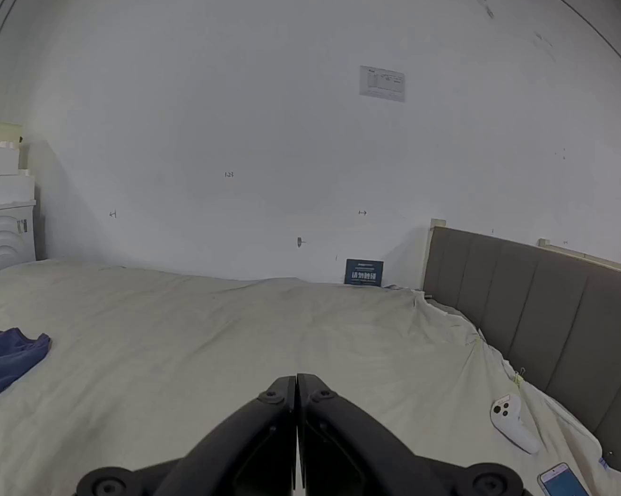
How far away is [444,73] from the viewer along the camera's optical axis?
109.1cm

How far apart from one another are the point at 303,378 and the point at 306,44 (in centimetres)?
140.9

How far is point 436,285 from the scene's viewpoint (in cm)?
99.9

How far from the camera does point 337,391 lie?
455mm

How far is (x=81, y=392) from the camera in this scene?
1.035 ft

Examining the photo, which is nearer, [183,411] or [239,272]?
[183,411]

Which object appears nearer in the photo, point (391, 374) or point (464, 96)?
point (391, 374)

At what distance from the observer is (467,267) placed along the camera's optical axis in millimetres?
799

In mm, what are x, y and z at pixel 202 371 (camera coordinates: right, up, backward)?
(-214, -245, -468)

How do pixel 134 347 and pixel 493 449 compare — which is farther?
pixel 134 347

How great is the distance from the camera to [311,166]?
1.159m

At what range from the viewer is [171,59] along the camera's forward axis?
3.396 feet

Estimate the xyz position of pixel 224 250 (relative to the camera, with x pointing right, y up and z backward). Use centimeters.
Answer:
(-39.9, -1.1, -120.1)

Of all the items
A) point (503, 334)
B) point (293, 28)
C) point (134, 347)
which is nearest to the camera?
point (134, 347)

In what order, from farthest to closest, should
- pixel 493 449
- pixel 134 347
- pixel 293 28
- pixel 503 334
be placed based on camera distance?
pixel 293 28
pixel 503 334
pixel 134 347
pixel 493 449

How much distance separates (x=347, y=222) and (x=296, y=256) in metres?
0.277

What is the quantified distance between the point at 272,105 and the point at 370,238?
752 millimetres

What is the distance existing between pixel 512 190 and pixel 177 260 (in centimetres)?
179.4

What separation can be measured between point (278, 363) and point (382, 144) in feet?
3.378

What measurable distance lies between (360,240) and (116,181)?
4.171 feet

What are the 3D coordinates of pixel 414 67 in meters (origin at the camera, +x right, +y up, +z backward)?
(0.519, 0.903, -1.087)

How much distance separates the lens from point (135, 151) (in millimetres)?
1108

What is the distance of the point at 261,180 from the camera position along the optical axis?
116.0 centimetres
